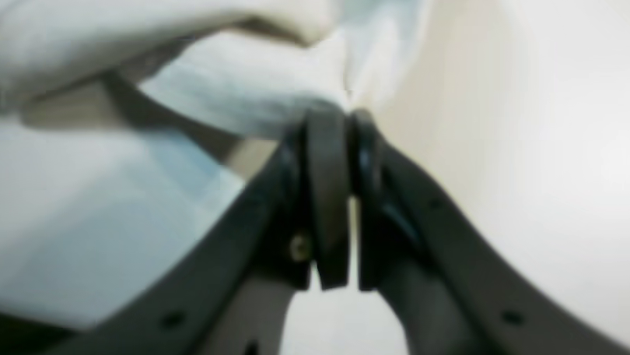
In this image, the spot at 175,37 is behind the spot at 420,254 by roughly 0.067 m.
In this image, the spot at 564,49 is behind the spot at 330,138 by roughly 0.062 m.
The spot at 65,318 sits 0.171 m from the camera.
